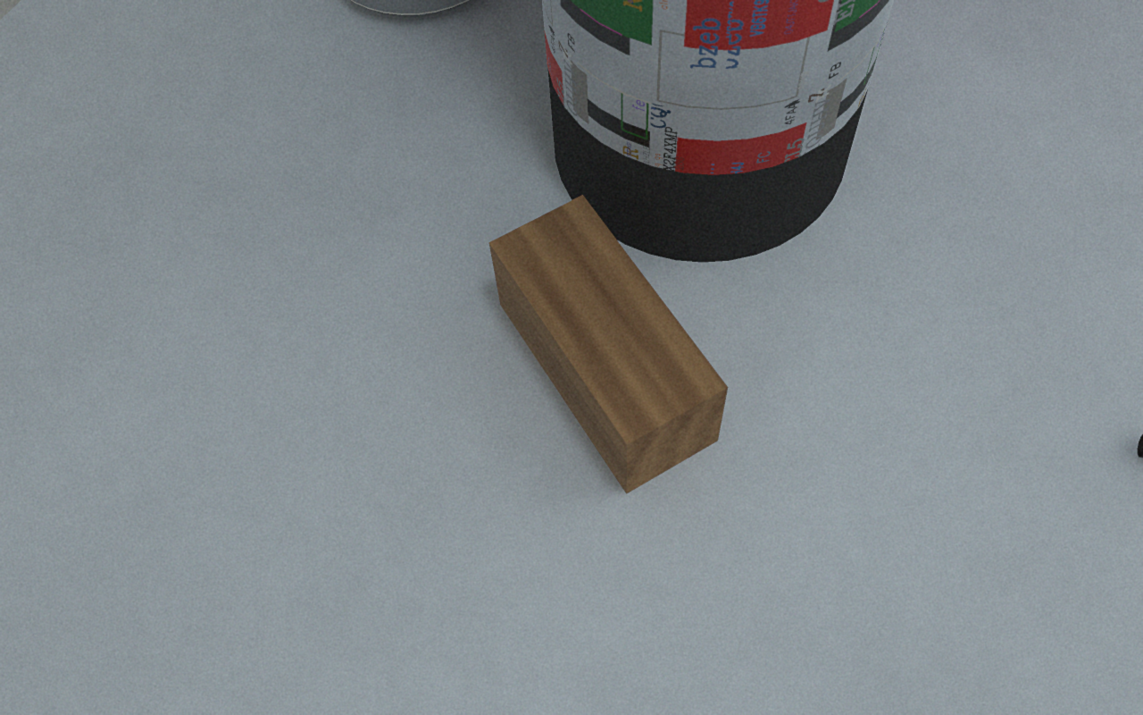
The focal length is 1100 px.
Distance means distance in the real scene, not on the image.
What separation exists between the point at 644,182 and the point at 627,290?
0.033m

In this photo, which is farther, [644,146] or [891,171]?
[891,171]

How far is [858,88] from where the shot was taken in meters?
0.275

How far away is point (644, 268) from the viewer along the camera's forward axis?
0.312 metres

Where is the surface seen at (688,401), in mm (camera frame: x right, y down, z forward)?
(27, 10, 258)

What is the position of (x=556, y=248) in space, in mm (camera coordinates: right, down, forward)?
(-4, -28, 280)

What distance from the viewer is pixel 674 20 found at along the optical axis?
234mm

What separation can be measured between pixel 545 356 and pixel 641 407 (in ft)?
0.130

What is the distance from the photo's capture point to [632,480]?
275mm

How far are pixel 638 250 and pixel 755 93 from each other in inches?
2.91

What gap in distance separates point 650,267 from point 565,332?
54mm

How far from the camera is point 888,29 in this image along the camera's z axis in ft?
1.154

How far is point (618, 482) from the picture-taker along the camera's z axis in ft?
0.925

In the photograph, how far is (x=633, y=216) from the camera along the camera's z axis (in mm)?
303

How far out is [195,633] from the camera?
0.267 metres

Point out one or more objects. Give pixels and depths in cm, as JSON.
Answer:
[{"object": "block", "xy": [608, 343], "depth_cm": 26.6}]

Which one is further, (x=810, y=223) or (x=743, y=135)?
(x=810, y=223)
